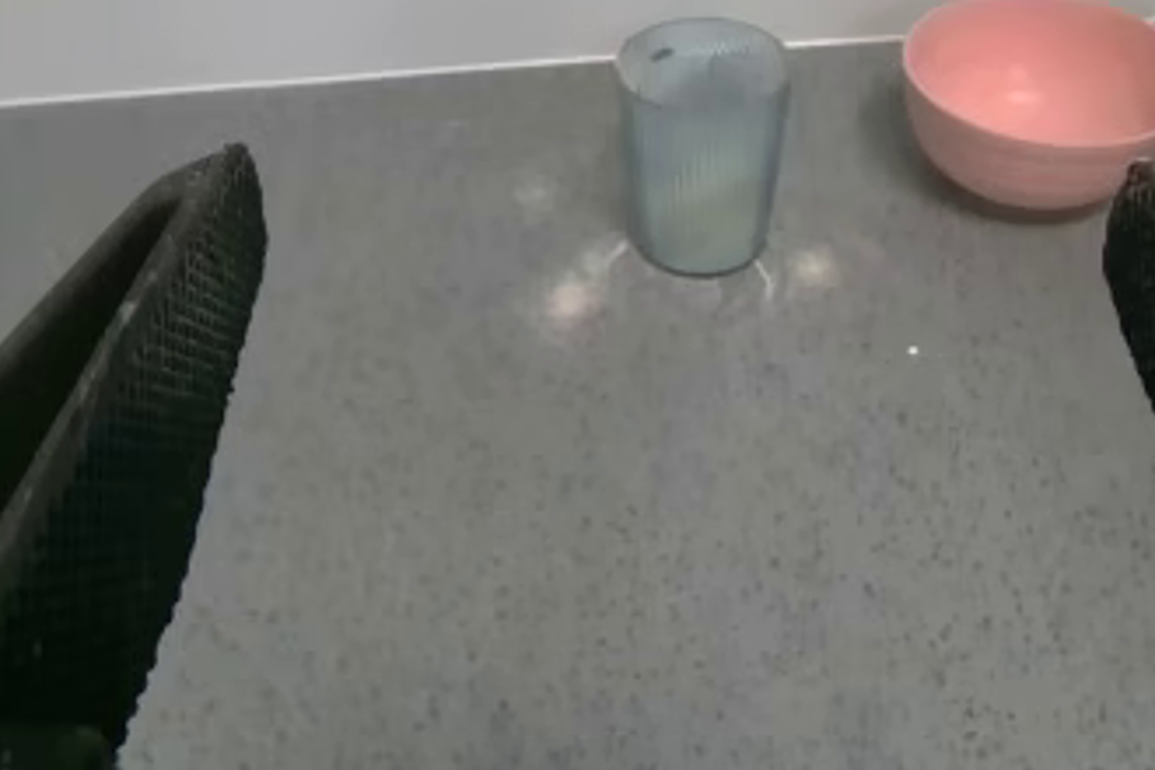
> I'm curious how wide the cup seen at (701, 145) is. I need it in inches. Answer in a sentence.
The breadth of the cup seen at (701, 145) is about 2.9 in.
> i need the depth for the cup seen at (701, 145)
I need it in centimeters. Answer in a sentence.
The range from the camera to the cup seen at (701, 145) is 50.5 cm.
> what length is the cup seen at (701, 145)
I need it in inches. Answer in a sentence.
At its longest, the cup seen at (701, 145) measures roughly 5.1 in.
